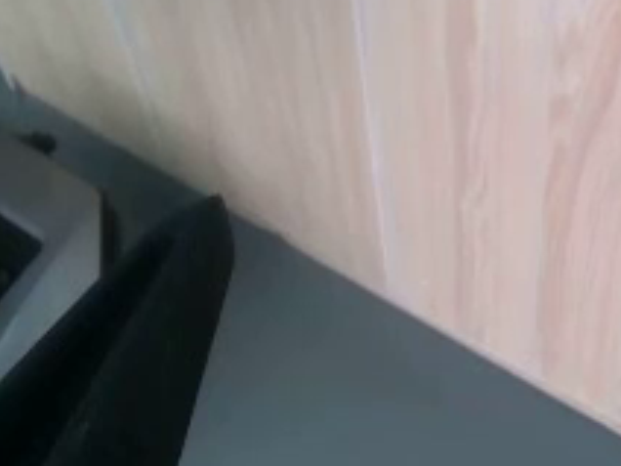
depth offset the spot at pixel column 101, row 159 relative to the spot at pixel column 558, row 241 (metres) ... 0.58
distance from camera to the spot at pixel column 27, row 98 (metres) ... 1.57
estimated 3D distance, the spot at pixel column 558, row 241 to the spot at pixel column 470, row 320 (metres) ... 0.22
the spot at pixel column 291, row 379 distance from the spot at pixel column 101, row 159 (metres) ... 0.47
